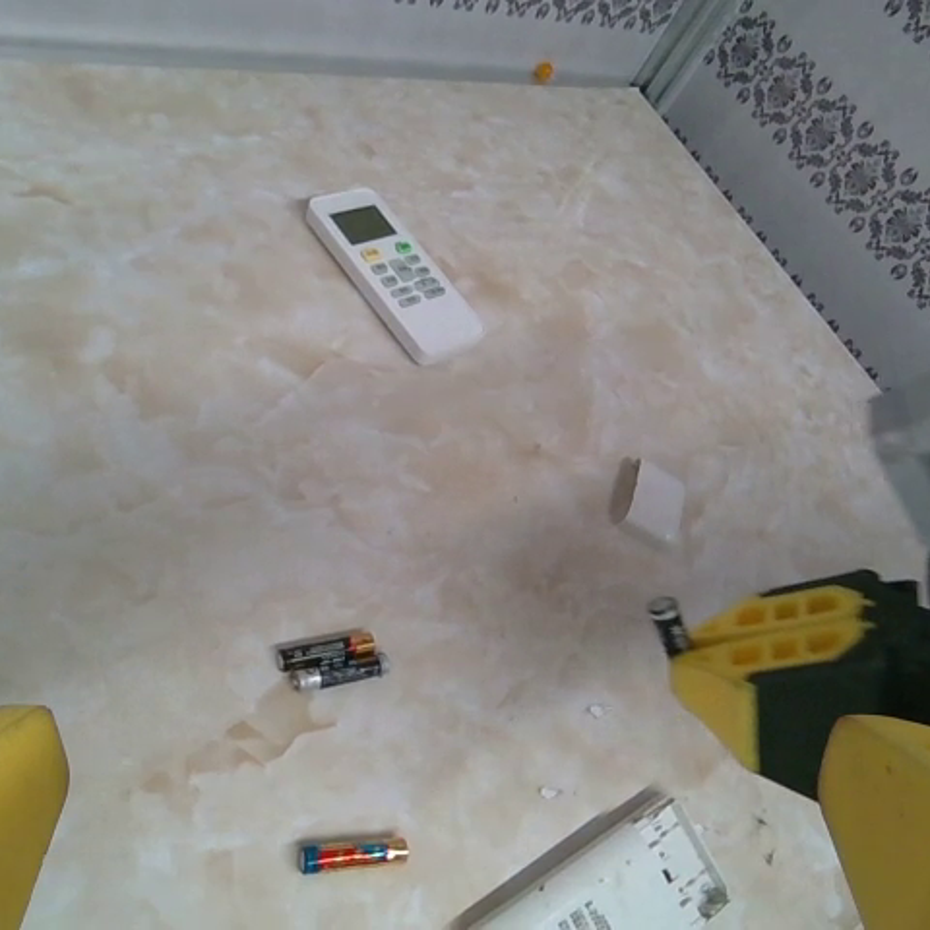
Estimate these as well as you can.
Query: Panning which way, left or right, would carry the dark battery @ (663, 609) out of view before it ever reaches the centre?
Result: Left.
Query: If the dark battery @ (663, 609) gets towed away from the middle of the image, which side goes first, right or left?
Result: Right.
